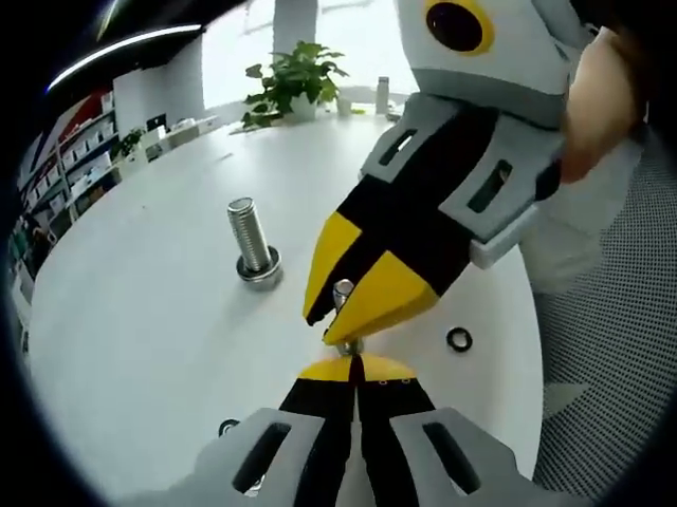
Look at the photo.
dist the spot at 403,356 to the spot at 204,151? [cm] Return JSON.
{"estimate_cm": 74.0}
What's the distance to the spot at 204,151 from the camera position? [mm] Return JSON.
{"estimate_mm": 521}
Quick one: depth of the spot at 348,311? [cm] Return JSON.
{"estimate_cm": 8.1}
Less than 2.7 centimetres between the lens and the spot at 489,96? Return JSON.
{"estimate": false}
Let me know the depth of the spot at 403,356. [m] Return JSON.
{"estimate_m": 0.126}
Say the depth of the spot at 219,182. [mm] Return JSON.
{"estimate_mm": 317}
